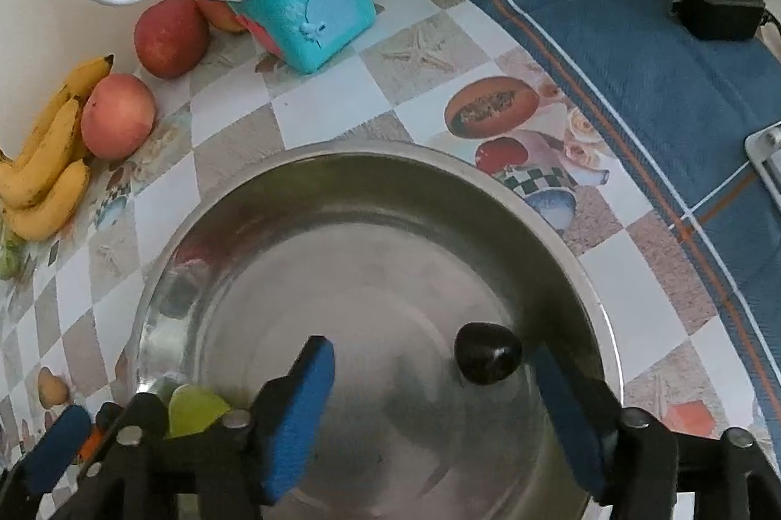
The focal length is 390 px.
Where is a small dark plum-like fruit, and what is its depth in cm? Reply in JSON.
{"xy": [486, 353], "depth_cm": 13.9}
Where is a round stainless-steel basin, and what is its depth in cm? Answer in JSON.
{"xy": [371, 189], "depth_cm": 17.4}
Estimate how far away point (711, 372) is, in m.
0.137
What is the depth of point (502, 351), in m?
0.138
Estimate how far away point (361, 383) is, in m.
0.164
